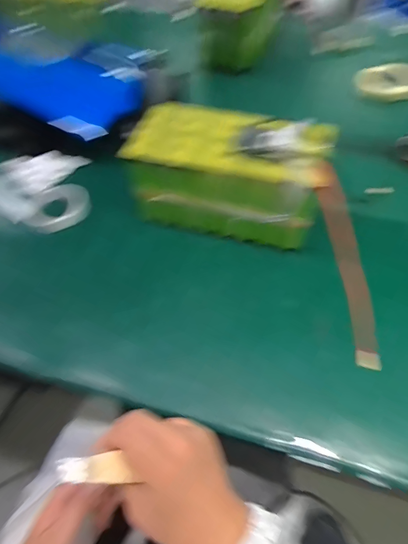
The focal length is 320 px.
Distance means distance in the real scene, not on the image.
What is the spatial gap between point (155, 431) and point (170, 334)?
0.216 meters

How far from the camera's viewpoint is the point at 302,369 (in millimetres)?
496

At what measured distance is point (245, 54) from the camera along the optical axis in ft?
2.619

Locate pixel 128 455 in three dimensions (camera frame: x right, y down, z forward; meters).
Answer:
(-0.064, 0.156, 0.274)

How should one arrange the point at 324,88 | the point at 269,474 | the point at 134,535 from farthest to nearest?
the point at 324,88 → the point at 269,474 → the point at 134,535

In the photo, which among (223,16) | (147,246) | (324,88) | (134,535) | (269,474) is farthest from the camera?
(324,88)

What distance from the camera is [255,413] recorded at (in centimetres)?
48.9

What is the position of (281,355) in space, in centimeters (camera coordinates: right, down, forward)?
(11.9, 12.8, 49.7)

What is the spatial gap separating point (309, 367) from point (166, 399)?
0.221m

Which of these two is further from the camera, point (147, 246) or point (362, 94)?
point (362, 94)

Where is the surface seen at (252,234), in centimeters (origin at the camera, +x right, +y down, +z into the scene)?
(7.8, -6.1, 51.6)

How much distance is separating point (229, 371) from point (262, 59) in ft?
2.562

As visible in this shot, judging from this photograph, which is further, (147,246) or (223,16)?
(223,16)

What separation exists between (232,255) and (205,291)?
0.075m

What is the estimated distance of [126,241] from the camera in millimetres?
569

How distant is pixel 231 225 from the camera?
0.522 meters

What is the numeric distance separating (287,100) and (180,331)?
747 millimetres

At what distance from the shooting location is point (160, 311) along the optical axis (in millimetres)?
524

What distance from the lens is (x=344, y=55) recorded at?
0.865m

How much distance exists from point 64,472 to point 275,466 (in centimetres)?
35.2

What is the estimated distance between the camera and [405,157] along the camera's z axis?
0.652 metres

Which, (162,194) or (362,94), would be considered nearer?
(162,194)

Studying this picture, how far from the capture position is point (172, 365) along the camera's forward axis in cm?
47.5
